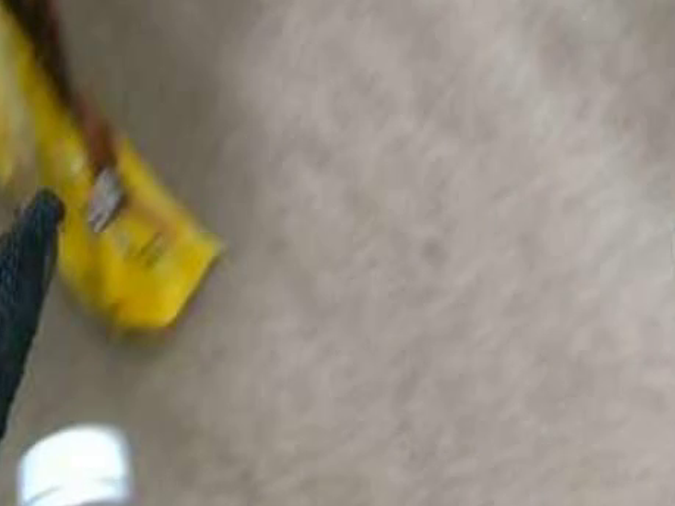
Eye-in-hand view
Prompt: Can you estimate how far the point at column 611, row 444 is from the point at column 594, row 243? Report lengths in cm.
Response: 10.1

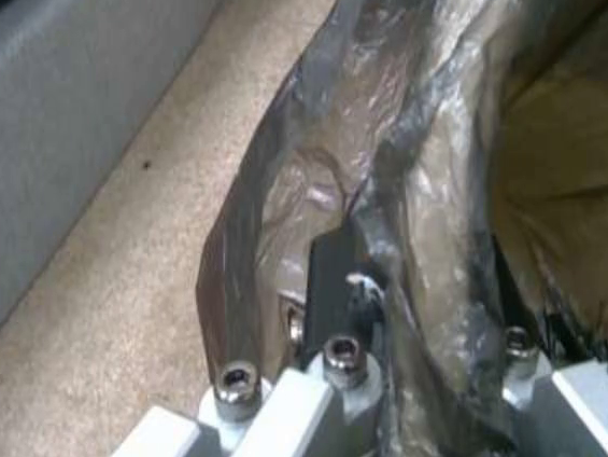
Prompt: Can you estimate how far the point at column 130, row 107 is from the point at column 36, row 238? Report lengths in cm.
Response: 16.2

